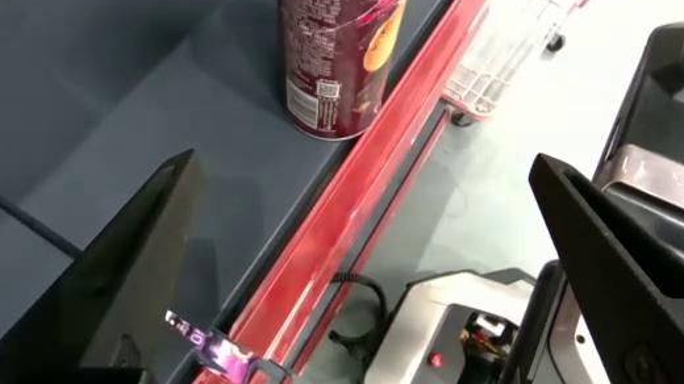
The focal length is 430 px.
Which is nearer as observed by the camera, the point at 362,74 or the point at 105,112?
the point at 362,74

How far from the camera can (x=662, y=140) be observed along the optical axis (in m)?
0.452

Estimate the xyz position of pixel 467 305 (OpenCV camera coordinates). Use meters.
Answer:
(0.284, 0.260, 0.994)

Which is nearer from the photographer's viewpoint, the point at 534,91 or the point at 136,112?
the point at 136,112

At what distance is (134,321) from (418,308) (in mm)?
940

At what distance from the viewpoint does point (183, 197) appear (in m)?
0.109

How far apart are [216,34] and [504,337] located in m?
0.983

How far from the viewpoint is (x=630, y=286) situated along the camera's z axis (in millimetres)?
88

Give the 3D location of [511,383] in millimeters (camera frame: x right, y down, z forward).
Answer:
(160, 182, 416)

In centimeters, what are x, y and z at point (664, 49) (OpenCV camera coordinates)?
(36.9, -16.3, 49.8)

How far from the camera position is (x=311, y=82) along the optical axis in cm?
23.8

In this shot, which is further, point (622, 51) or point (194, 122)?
point (622, 51)

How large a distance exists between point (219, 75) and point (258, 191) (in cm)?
9.1

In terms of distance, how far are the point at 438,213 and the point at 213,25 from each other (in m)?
1.023

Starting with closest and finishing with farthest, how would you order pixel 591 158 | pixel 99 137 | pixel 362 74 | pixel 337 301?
pixel 362 74 → pixel 99 137 → pixel 337 301 → pixel 591 158

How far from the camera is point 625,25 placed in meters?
1.620

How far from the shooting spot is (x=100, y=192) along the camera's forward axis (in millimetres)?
255

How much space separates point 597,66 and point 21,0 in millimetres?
1694

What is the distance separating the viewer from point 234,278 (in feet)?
0.798

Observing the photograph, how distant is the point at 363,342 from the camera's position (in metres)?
1.055

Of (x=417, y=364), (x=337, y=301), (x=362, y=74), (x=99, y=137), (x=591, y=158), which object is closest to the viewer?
(x=362, y=74)

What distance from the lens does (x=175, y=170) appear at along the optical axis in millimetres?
109

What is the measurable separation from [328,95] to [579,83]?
1524 millimetres
